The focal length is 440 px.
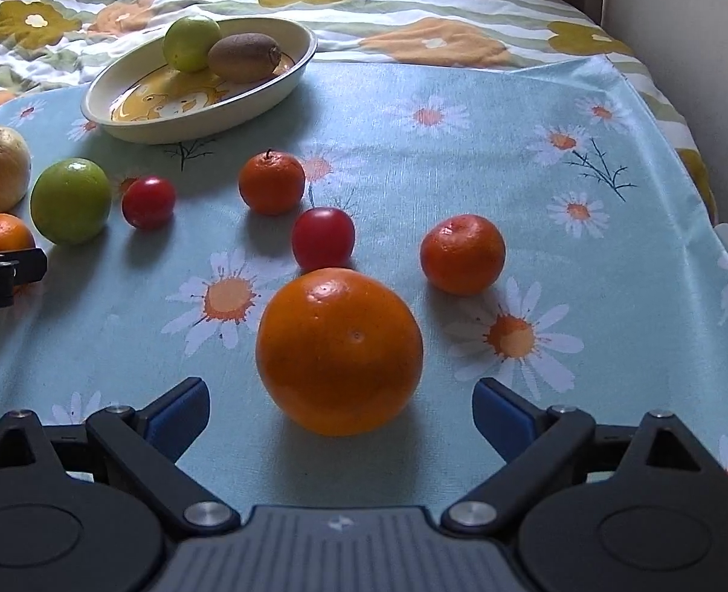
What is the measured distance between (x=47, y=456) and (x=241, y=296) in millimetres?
157

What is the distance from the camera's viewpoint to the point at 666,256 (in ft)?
0.729

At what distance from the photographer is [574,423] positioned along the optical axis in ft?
0.276

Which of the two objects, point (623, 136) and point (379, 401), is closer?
point (379, 401)

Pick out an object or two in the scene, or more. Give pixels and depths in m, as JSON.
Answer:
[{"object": "big orange", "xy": [340, 351], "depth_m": 0.126}, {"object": "blue daisy cloth", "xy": [454, 158], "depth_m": 0.277}]

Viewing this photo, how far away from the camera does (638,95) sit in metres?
0.313

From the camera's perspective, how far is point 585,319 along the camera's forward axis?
20.2 centimetres

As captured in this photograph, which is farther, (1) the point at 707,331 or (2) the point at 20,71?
(2) the point at 20,71

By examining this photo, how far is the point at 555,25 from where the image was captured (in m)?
0.880

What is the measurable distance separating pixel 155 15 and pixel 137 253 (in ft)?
3.864

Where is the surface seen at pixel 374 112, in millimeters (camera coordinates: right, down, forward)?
(9, -134, 312)

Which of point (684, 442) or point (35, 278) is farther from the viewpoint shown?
point (35, 278)

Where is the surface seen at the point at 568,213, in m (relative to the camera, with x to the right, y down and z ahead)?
(0.122, -0.048, 0.246)

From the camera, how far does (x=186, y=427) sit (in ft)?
0.357

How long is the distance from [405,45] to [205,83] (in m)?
0.569

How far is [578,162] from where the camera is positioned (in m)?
0.275

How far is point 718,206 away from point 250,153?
36.26 inches

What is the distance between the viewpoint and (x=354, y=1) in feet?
3.041
